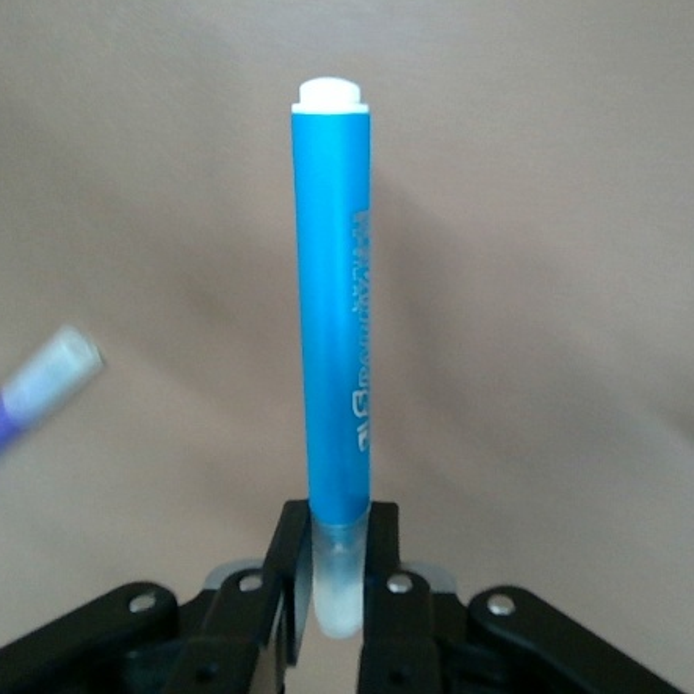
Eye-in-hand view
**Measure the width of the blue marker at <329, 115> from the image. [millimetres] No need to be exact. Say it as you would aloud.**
fourteen millimetres

